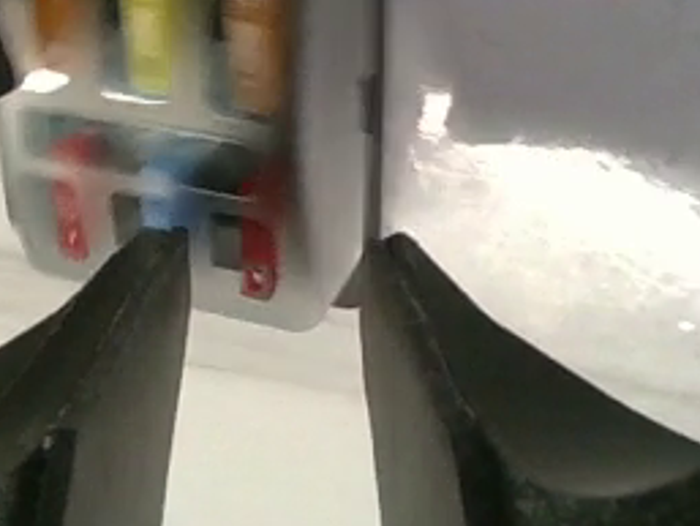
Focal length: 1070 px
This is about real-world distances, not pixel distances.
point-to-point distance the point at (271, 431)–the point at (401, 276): 9.7 cm
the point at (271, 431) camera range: 21.2 cm
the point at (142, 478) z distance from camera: 11.3 cm
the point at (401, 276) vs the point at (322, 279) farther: The point at (322, 279)
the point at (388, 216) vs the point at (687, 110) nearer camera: The point at (687, 110)
